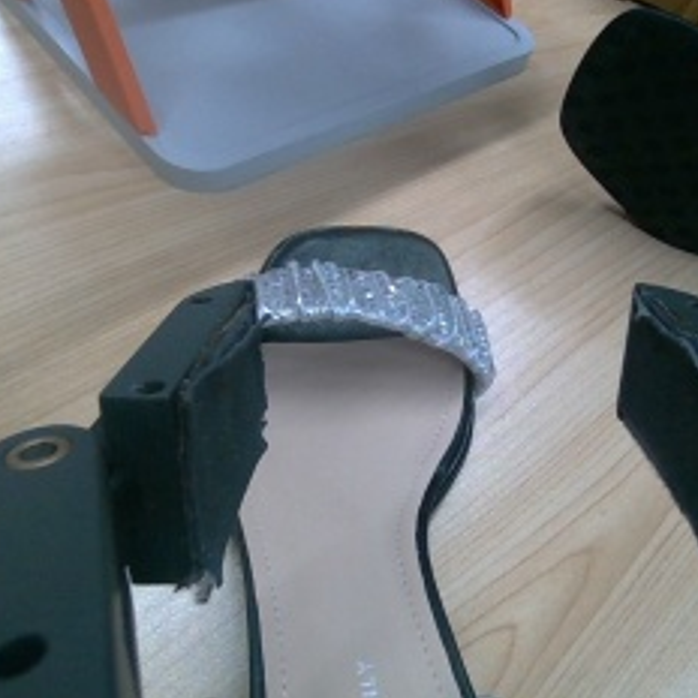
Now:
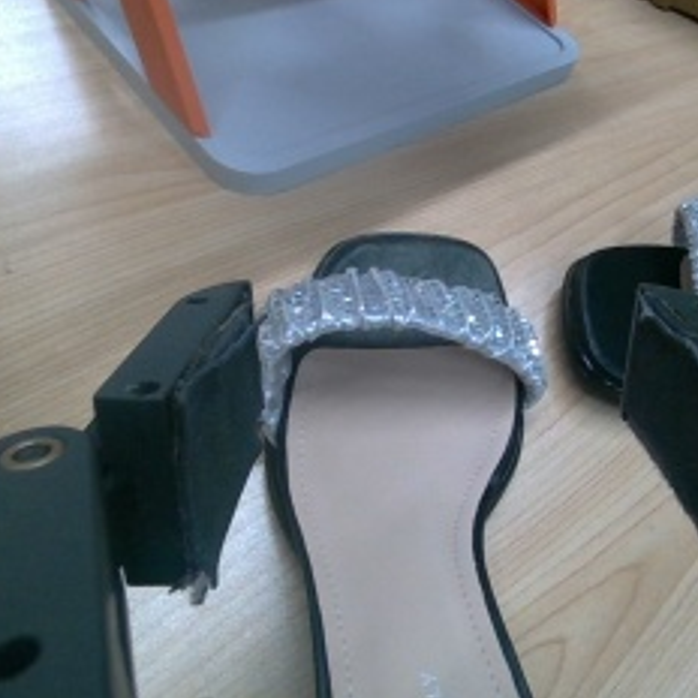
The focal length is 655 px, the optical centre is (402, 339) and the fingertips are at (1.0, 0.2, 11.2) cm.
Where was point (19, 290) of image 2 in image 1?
out of view
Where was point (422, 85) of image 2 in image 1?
[375, 79]
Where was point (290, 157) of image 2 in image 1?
[240, 154]
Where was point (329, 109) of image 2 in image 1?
[281, 106]
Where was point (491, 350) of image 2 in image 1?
[435, 339]
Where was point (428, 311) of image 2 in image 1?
[369, 302]
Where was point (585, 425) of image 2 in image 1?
[538, 412]
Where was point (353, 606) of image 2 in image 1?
[291, 598]
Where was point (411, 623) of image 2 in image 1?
[349, 614]
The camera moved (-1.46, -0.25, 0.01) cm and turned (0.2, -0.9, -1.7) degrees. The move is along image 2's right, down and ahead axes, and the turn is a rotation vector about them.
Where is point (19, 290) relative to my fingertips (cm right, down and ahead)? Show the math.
Match in image 1: out of view, so can't triangulate
Estimated depth ≈ 22.3 cm
Right of the camera ≈ -13.2 cm
Down from the camera ≈ -1.7 cm
Offset = (right, down, depth) − fingertips = (-13.2, -1.7, 22.3) − (1.0, 0.2, 11.2) = (-14.2, -1.9, 11.1) cm
Would closing now pinch that exact spot? no
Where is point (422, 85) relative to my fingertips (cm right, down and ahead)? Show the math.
Match in image 1: (375, 79)
Lens distortion: small
With the camera's turn undone = (375, 79) rotated by (-0.2, 0.9, 1.7) degrees = (393, 81)
Shift in x = 393 − 422 = -29 px
Pixels from centre = 393 − 402 = -9 px
Depth = (focal length × move right − pixels from centre × move ahead) ÷ shift = (655 × (-1.46) − (-9) × 0.01) ÷ (-29) = (-956.3 − (-0.09)) ÷ (-29) = -956.21 ÷ (-29) = 33.0 cm
Right of the camera = (x − centre x) × depth ÷ focal length = (422 − 402) × 33.0 ÷ 655 = 1.0 cm
Down from the camera = (y − centre y) × depth ÷ focal length = (85 − 339) × 33.0 ÷ 655 = -12.8 cm
Offset = (right, down, depth) − fingertips = (1.0, -12.8, 33.0) − (1.0, 0.2, 11.2) = (0.0, -13.0, 21.8) cm
Would closing now pinch that exact spot? no
